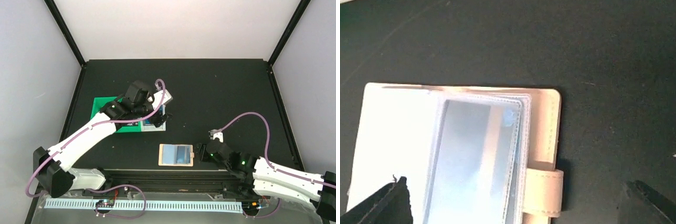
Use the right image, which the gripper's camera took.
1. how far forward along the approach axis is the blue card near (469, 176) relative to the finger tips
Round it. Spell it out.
Seven centimetres.
